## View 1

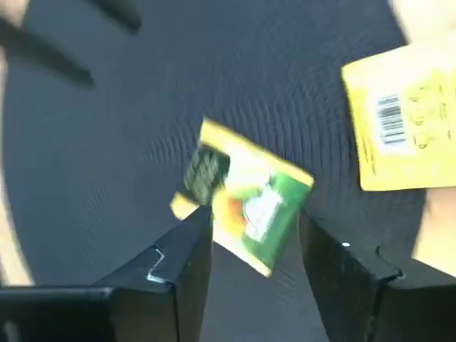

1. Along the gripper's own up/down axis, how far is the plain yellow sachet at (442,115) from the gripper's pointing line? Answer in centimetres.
up: 3.1 centimetres
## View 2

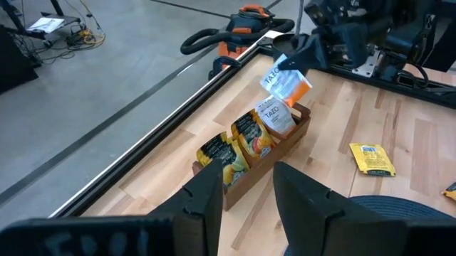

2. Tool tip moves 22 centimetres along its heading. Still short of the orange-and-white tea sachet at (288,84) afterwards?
yes
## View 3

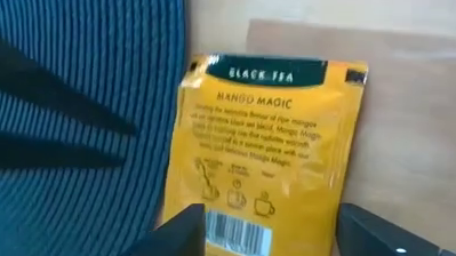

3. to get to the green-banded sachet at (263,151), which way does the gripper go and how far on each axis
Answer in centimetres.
left: 0.5 centimetres, then up: 1.7 centimetres, then forward: 1.4 centimetres
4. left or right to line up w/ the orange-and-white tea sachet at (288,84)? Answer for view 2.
right
